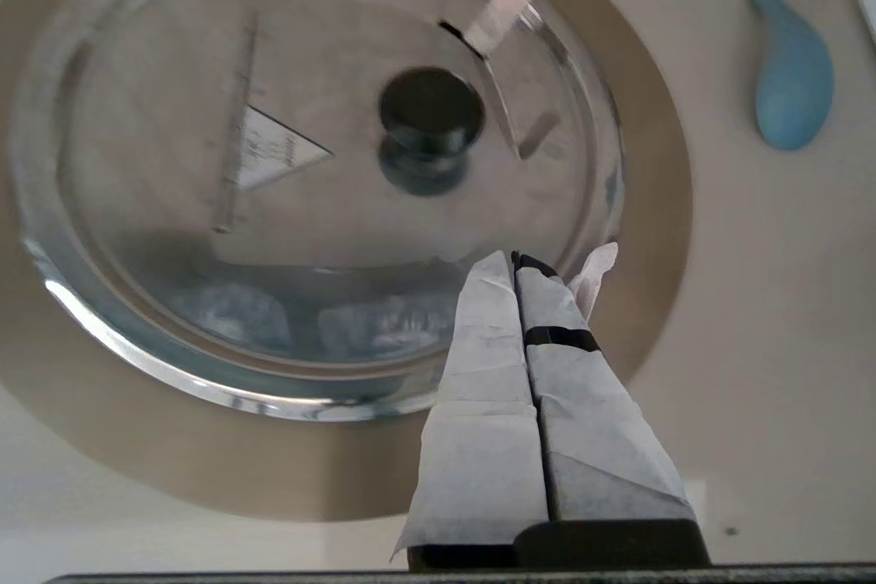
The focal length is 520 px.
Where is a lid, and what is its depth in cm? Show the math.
Pixel: (315, 202)
Edge pixels: (18, 210), (622, 210)
Size in the image = 622 − 18 = 604 px
Physical size ≈ 23.5 cm
Distance = focal length × physical size / size in the image = 520 × 23.5 / 604 = 20.2 cm
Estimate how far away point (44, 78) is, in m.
0.21
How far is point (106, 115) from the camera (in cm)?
20.9
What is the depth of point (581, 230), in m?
0.22
